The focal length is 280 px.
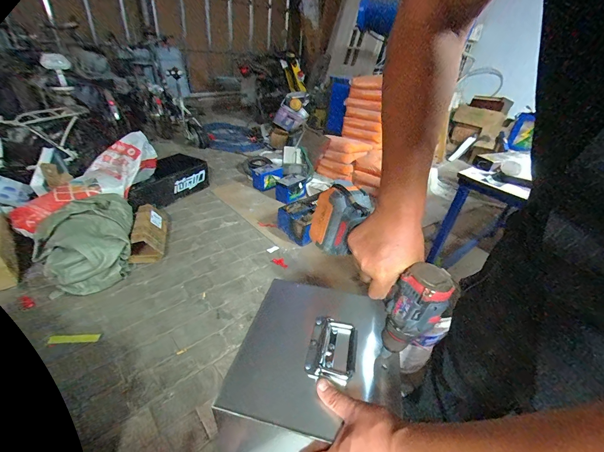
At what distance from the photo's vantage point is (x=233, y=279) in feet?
4.87

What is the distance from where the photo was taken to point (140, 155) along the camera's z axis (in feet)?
6.22

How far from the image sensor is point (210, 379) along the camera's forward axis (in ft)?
3.39

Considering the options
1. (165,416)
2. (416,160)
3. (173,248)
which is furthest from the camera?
(173,248)

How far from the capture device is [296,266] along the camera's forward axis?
1577mm

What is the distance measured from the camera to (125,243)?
4.674ft

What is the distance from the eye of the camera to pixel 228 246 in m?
1.74

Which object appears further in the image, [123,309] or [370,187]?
[370,187]

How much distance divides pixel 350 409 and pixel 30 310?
1.53 m

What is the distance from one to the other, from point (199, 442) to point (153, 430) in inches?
6.25

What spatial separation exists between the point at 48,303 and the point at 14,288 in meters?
0.25

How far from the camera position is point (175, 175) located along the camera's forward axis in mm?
2112

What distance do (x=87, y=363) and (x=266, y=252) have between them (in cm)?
93.4

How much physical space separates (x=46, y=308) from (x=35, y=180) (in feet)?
3.42

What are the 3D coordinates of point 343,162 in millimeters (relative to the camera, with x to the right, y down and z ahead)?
(380, -590, 2557)

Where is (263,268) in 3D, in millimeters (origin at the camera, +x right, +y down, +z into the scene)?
(-214, 239, 1559)

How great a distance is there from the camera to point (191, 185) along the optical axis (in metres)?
2.22

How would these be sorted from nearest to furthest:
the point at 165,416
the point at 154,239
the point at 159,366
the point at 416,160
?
1. the point at 416,160
2. the point at 165,416
3. the point at 159,366
4. the point at 154,239

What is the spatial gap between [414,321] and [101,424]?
1069 millimetres

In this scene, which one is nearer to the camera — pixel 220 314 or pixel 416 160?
pixel 416 160

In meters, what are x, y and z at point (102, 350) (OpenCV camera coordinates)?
(-0.790, 0.494, 1.096)

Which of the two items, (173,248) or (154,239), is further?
(173,248)

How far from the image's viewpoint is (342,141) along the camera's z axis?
2514 millimetres
